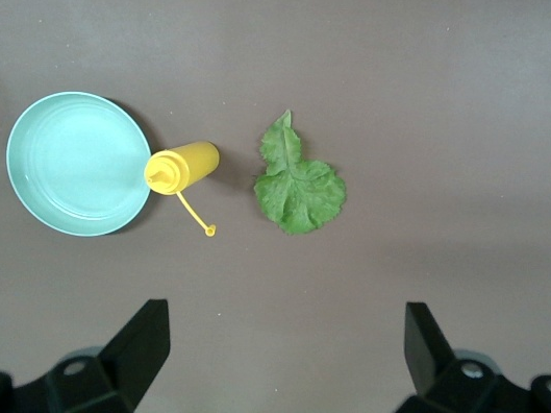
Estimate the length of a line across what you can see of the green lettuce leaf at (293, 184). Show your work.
Physical span ~ 14.3 cm
Edge pixels: (261, 142), (323, 223)
Span in pixels = sqrt((323 - 261)**2 + (223 - 142)**2) = 102 px
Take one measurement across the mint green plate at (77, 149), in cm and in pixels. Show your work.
Physical span ~ 19.7 cm
Edge pixels: (78, 92), (78, 235)
Span in pixels = 235 - 92 = 143 px
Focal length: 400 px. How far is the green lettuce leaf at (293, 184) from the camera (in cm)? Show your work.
Depth = focal length * physical span / span in pixels = 400 * 14.3 / 102 = 56.1 cm
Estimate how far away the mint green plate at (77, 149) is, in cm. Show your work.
Depth = focal length * physical span / span in pixels = 400 * 19.7 / 143 = 55.1 cm
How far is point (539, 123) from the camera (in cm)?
55.0
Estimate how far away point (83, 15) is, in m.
0.535
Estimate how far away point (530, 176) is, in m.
0.562
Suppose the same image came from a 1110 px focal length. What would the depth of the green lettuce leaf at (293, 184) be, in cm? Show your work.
Depth = focal length * physical span / span in pixels = 1110 * 14.3 / 102 = 155.6 cm
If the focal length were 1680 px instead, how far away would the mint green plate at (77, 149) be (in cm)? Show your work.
Depth = focal length * physical span / span in pixels = 1680 * 19.7 / 143 = 231.4 cm
